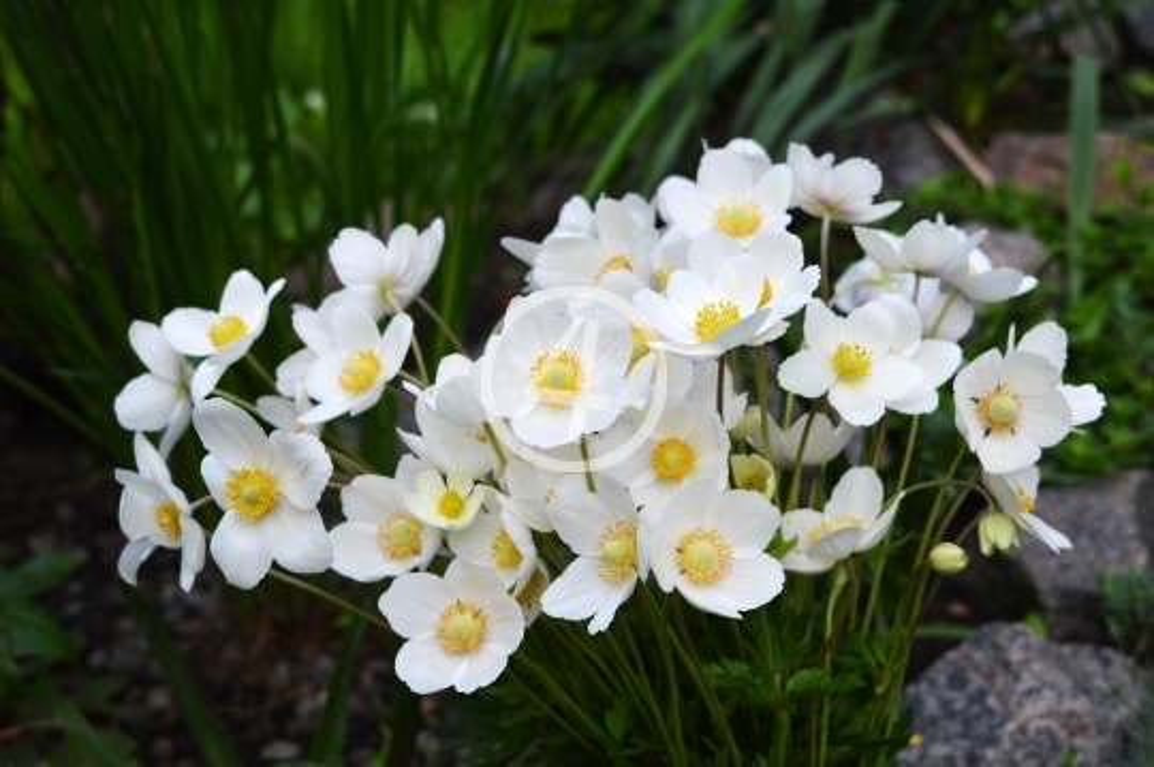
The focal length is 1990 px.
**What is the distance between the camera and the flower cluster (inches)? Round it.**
26

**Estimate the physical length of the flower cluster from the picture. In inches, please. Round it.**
13

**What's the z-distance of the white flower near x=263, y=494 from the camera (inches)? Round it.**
27

